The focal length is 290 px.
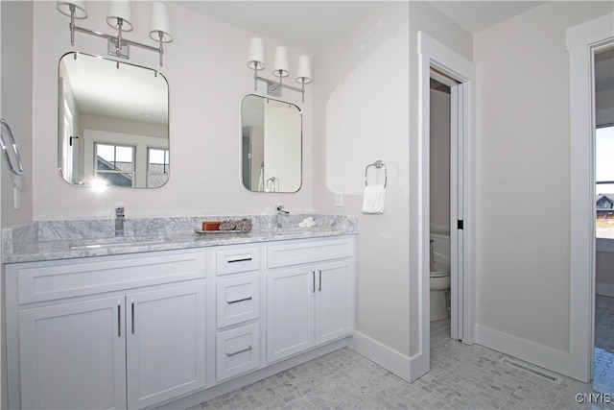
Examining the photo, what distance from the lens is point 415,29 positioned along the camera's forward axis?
186cm

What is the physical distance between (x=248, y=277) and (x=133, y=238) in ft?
2.41

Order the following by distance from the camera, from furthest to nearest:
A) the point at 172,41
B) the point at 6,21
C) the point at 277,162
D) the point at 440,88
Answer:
the point at 440,88 > the point at 277,162 > the point at 172,41 > the point at 6,21

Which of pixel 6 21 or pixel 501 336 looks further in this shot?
pixel 501 336

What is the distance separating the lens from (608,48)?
1735 mm

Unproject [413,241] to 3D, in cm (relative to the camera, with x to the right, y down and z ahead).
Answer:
(68, 23, 186)

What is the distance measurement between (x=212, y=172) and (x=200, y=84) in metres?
0.64

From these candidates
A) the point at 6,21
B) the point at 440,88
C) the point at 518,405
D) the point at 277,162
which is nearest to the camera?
the point at 6,21

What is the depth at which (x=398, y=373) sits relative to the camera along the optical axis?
6.11 ft

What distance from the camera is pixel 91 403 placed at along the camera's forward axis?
1.29m

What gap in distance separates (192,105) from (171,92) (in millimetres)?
152

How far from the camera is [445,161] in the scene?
319 centimetres

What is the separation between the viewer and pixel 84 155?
1764 millimetres

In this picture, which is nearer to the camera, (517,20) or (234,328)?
(234,328)

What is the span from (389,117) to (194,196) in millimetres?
1478

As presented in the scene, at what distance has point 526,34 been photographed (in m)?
2.03

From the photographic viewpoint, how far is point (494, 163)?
7.24 feet

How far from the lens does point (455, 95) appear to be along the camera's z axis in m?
2.34

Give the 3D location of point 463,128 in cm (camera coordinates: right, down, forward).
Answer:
(124, -61, 229)

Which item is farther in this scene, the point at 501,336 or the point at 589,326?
the point at 501,336

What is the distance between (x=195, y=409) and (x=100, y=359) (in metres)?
0.59

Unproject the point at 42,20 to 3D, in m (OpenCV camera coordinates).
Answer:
(-1.48, -1.03, 1.63)

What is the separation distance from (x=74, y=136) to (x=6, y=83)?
1.74 ft
